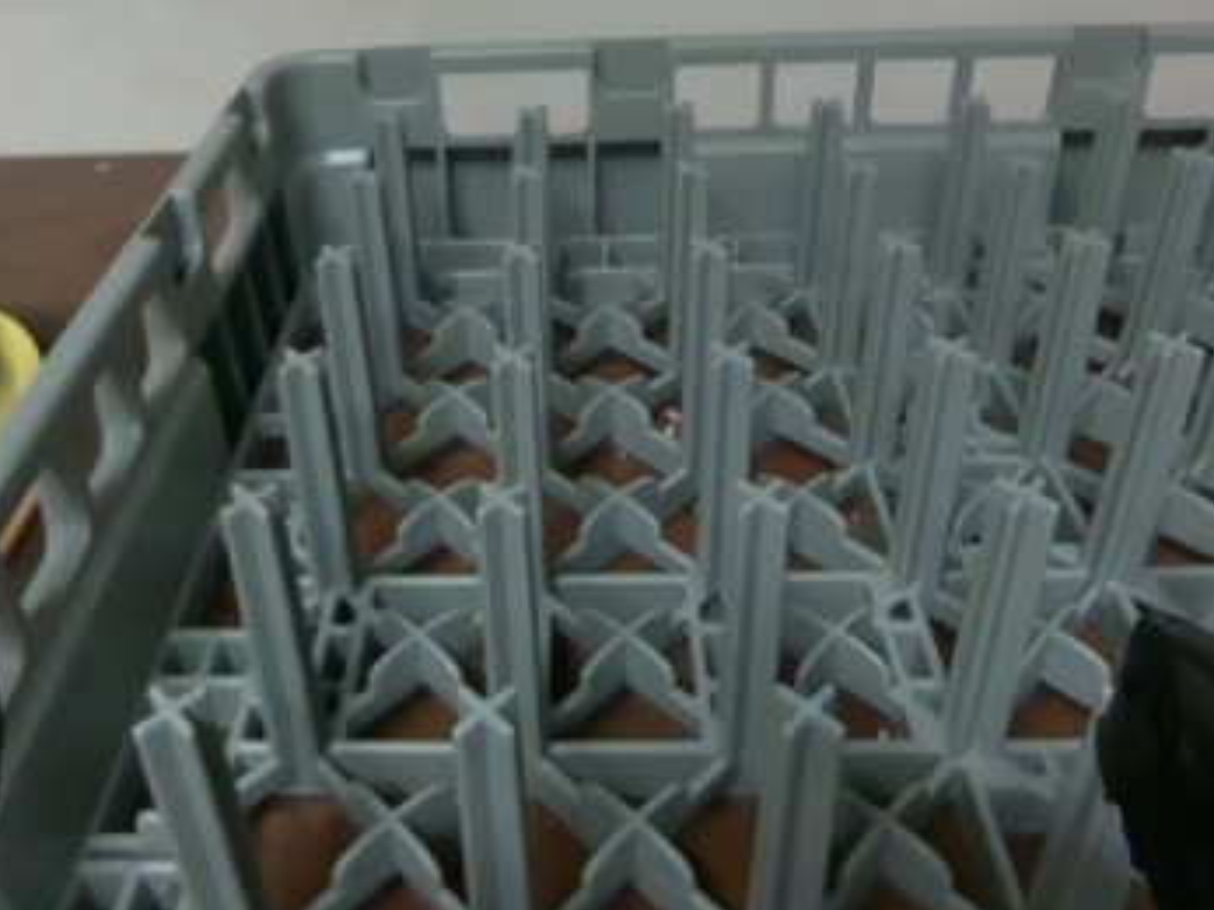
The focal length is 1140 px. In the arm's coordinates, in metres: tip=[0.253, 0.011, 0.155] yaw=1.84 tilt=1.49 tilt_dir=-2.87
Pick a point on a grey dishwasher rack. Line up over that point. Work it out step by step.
Grey dishwasher rack: pixel (645, 386)
Going straight down, the gripper lands: below the picture
Error right in the picture ≈ 0.028 m
Error up in the picture ≈ 0.268 m
Picture right, in the arm's axes = (cos(yaw), sin(yaw)) = (cos(1.84), sin(1.84)) = (-0.266, 0.964)
Picture up, in the arm's axes = (-sin(yaw), cos(yaw)) = (-0.964, -0.266)
Move = error right × picture right + error up × picture up = 0.028 × (-0.266, 0.964) + 0.268 × (-0.964, -0.266) = (-0.266, -0.044) m
New position = tip + move = (0.253, 0.011) + (-0.266, -0.044) = (-0.013, -0.033) m
Distance to move = √((-0.266)² + (-0.044)²) = 0.270 m
Lined up to begin with (within 0.02 m)? 0.270 ≥ 0.02, so no
